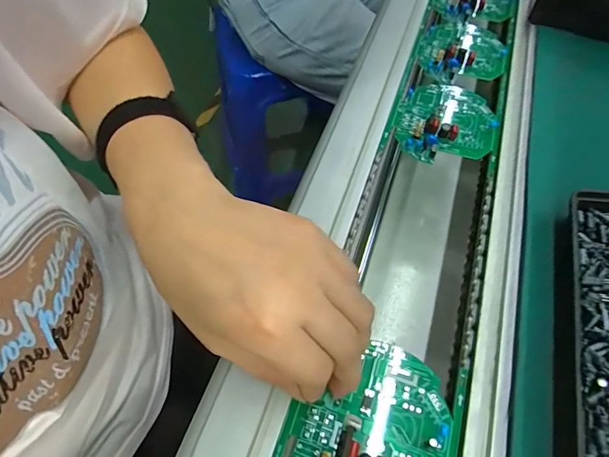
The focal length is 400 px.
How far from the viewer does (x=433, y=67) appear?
1.284ft

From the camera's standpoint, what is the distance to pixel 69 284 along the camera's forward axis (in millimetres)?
224

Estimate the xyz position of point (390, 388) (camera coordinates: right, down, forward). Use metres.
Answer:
(0.051, 0.095, 0.236)

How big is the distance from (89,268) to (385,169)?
0.289 m

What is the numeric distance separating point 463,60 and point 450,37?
44 mm

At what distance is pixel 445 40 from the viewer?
0.412 m

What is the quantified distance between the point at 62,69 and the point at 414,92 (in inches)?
11.44

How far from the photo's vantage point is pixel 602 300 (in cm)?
22.9

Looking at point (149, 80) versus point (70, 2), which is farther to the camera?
point (149, 80)

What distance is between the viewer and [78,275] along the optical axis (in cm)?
23.2

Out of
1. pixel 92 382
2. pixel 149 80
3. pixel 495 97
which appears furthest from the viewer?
pixel 495 97

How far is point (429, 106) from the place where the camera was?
0.363 metres

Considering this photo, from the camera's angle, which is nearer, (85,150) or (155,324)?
(85,150)

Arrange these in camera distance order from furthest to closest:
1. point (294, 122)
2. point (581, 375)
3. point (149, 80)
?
1. point (294, 122)
2. point (149, 80)
3. point (581, 375)

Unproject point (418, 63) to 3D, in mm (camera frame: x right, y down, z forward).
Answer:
(115, -166, 398)

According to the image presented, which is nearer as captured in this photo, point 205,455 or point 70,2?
point 205,455

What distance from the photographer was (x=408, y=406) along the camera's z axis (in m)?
0.231

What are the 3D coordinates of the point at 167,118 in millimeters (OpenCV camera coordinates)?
(-89, -71, 256)

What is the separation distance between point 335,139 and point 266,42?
0.217 meters

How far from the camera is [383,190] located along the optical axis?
433 millimetres

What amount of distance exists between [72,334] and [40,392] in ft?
0.135

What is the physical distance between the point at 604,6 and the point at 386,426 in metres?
0.439

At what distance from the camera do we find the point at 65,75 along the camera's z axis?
0.270 m
